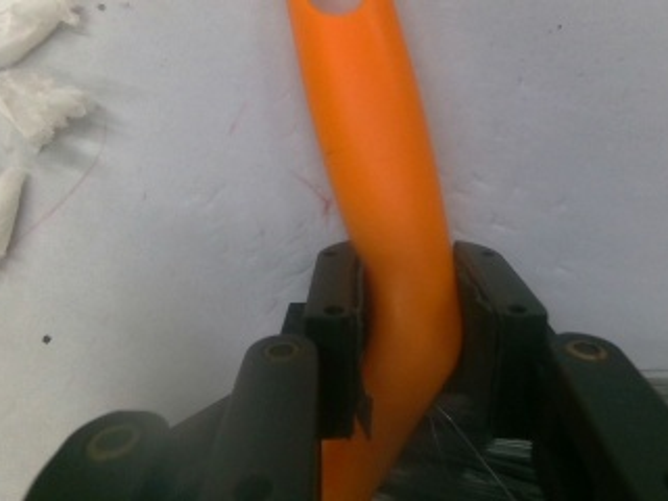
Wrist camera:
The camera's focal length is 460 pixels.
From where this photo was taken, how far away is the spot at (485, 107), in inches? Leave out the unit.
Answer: 4
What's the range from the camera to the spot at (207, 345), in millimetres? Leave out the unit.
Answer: 114
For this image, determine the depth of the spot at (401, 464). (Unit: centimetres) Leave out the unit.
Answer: 9
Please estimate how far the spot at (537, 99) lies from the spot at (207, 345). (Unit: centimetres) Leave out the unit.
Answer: 10
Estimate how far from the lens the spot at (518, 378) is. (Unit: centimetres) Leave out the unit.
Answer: 7
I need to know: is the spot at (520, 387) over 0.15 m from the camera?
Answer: no
